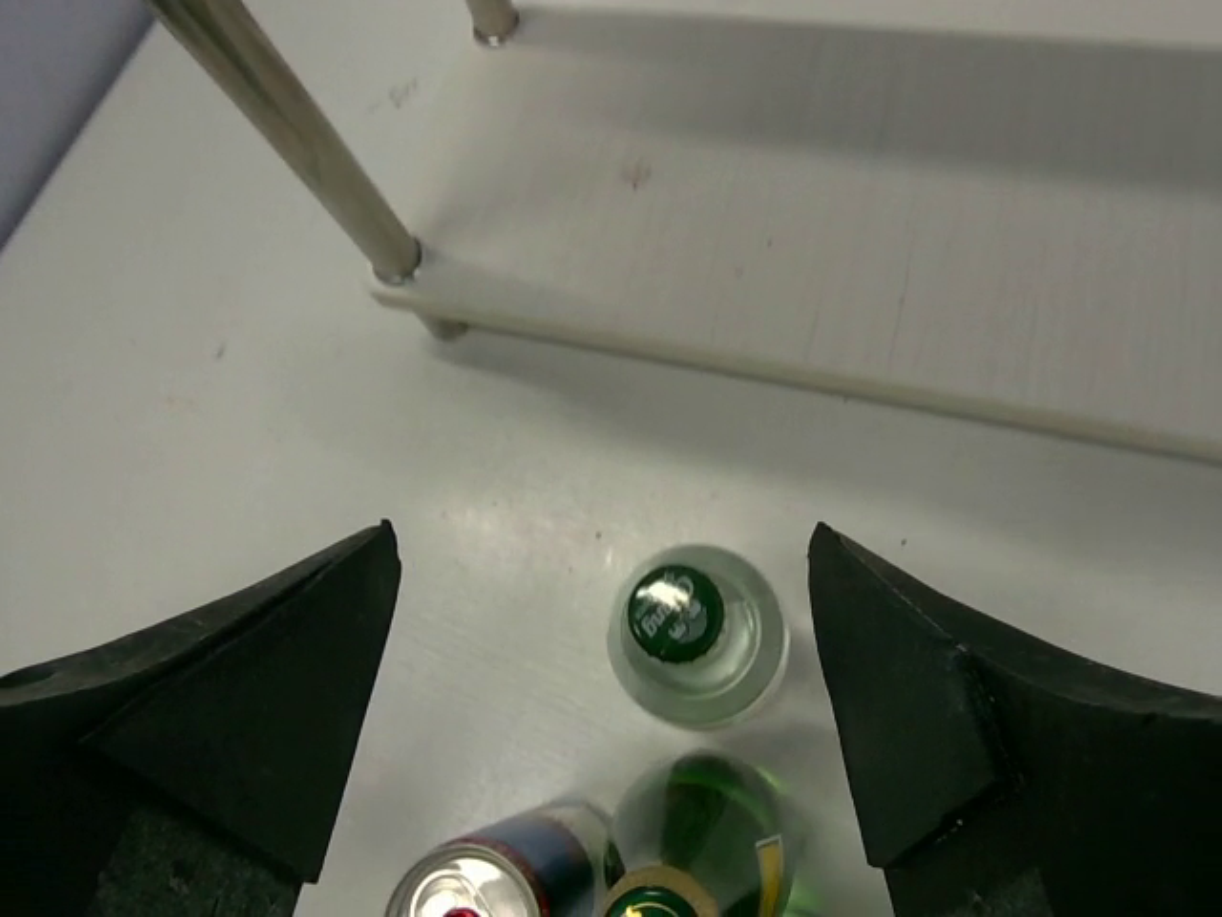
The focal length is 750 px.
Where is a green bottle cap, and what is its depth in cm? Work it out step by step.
Location: (676, 610)
Opposite edges: (627, 614), (724, 614)
Size in pixels = 724 - 627 = 97 px
Physical size ≈ 2.7 cm
Distance = focal length × physical size / size in pixels = 750 × 2.7 / 97 = 20.9 cm
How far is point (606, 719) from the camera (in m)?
0.360
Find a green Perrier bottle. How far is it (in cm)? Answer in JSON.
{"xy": [707, 841], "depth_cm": 21.1}
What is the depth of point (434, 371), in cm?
43.7
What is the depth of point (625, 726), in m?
0.357
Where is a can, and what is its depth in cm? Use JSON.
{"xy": [537, 864], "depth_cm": 23.6}
